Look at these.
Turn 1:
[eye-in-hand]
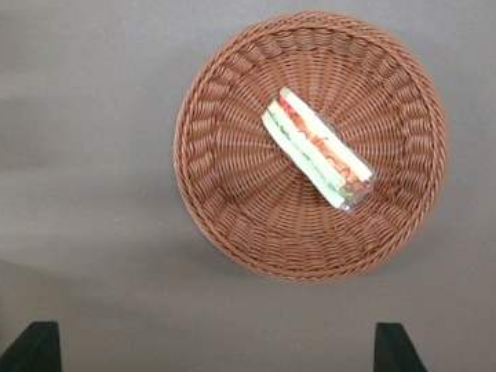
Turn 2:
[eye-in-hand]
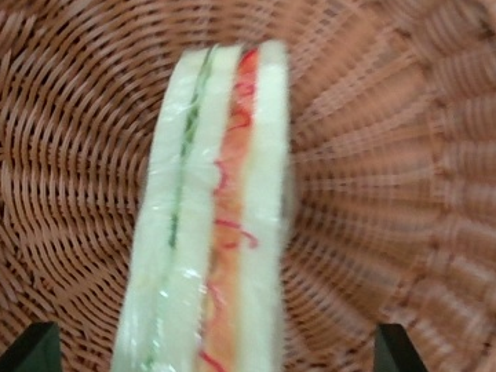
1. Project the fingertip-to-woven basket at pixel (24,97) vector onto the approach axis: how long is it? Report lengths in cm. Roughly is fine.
10 centimetres
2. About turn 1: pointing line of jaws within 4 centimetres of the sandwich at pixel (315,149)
nope
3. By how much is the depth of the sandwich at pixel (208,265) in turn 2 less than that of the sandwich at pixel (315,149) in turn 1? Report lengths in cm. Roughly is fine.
37 centimetres
